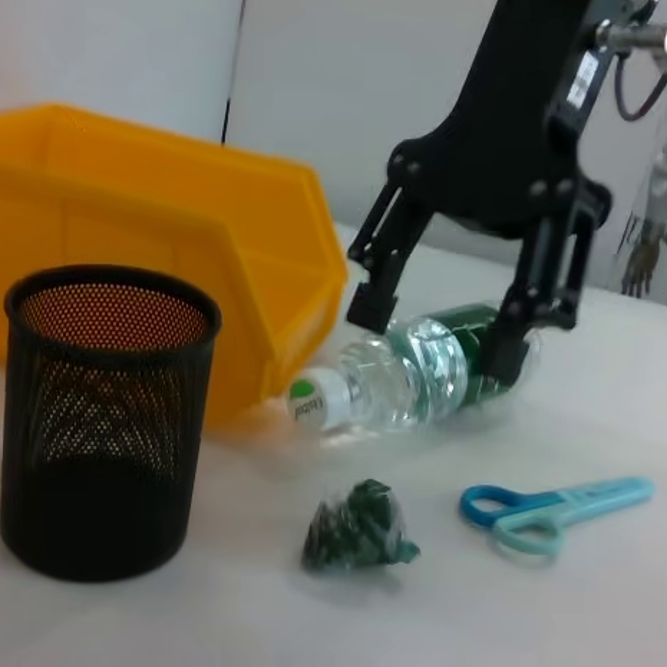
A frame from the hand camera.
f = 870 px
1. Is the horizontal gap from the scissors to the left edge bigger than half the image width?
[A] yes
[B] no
A
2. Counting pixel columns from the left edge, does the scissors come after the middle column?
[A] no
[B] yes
B
